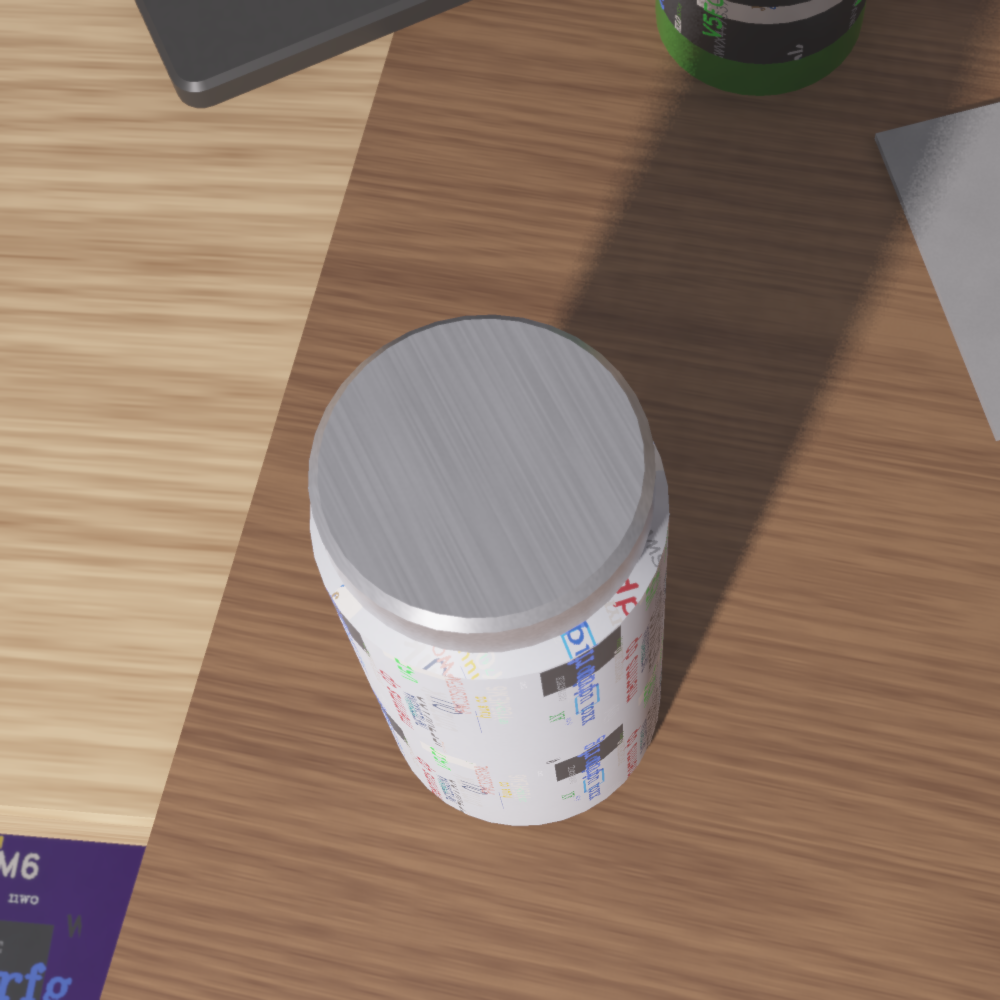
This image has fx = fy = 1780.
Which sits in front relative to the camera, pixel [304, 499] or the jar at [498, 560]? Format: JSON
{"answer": "jar at [498, 560]"}
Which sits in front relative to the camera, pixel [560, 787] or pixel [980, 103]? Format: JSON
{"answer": "pixel [560, 787]"}
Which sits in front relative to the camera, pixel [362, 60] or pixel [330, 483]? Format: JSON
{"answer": "pixel [330, 483]"}
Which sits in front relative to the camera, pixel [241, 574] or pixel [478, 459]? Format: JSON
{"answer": "pixel [478, 459]"}
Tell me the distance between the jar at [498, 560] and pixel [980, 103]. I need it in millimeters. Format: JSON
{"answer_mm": 272}
